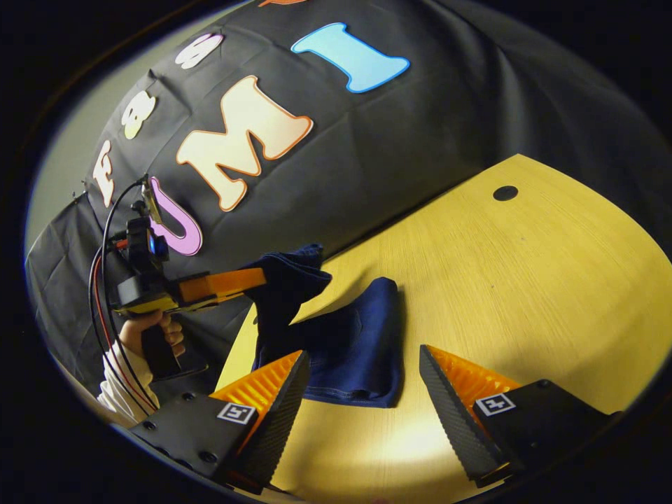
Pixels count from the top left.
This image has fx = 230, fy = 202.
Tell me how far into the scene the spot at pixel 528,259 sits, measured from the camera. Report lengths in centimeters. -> 22.9cm
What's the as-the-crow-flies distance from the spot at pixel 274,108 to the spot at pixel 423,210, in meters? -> 0.462m
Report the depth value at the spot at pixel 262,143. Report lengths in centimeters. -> 45.7cm
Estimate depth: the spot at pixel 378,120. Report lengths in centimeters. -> 40.1cm
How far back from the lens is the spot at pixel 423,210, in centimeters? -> 53.4cm
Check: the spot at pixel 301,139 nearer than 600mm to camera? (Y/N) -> Y
